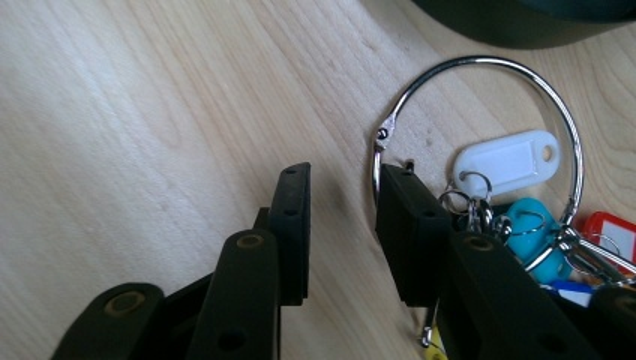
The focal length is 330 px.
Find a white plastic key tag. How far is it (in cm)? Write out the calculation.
Pixel: (515, 159)
Edges: (500, 138), (513, 189)
Size in pixels = sqrt((513 - 500)^2 + (189 - 138)^2) = 53 px
Actual size ≈ 2.1 cm
Distance from the camera = focal length * actual size / size in pixels = 330 * 2.1 / 53 = 13.1 cm
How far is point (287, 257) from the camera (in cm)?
7.4
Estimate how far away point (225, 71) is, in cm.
11.3
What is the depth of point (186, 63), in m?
0.111
